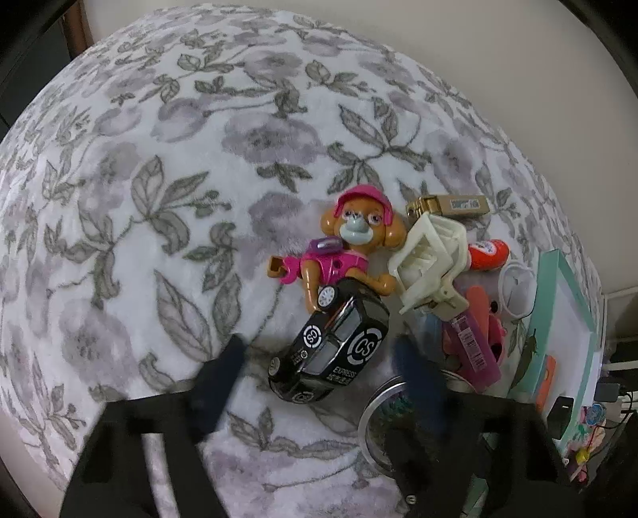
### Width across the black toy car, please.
about 0.034 meters

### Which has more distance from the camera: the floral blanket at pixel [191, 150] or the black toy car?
the floral blanket

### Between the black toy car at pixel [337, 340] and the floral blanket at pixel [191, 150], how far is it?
about 0.160 meters

